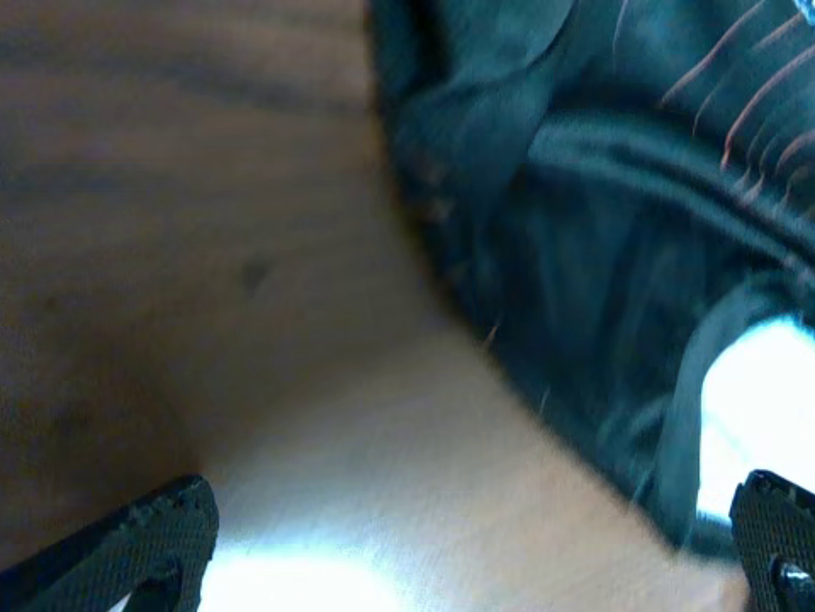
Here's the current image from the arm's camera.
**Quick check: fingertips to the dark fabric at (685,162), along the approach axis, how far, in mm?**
About 98 mm, forward only.

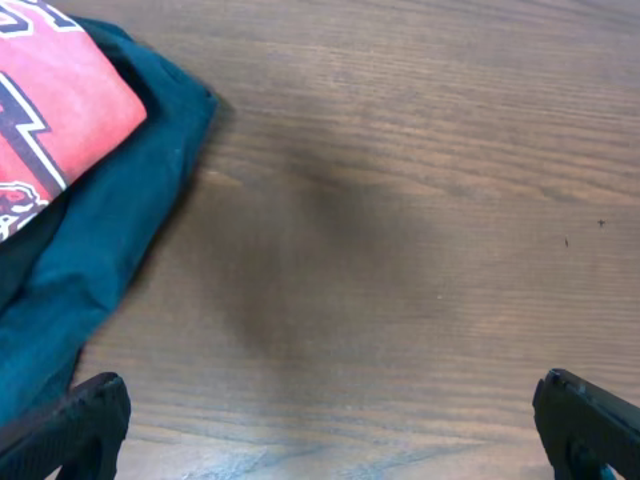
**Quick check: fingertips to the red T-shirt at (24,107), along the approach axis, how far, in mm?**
About 128 mm, forward only.

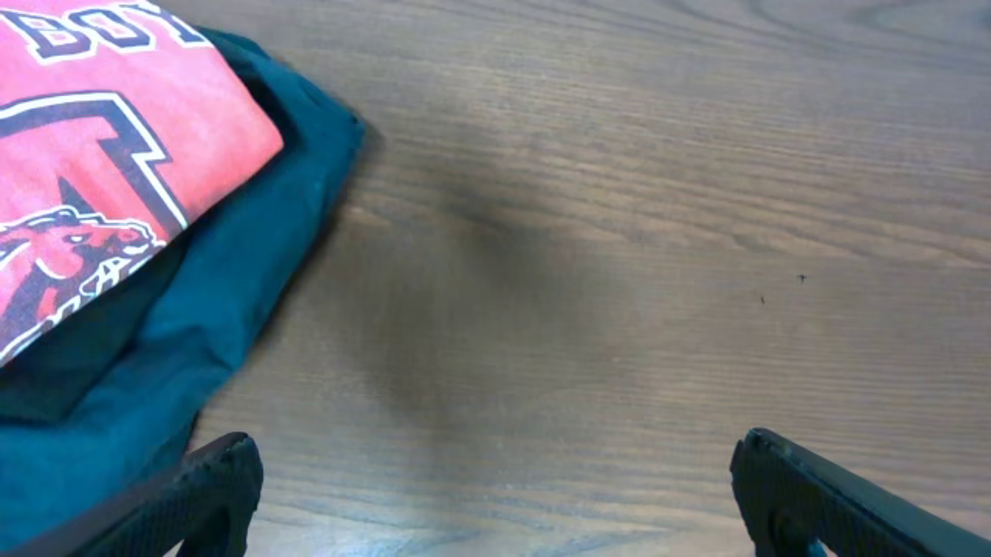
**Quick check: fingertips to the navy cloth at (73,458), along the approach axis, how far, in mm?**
About 82 mm, forward only.

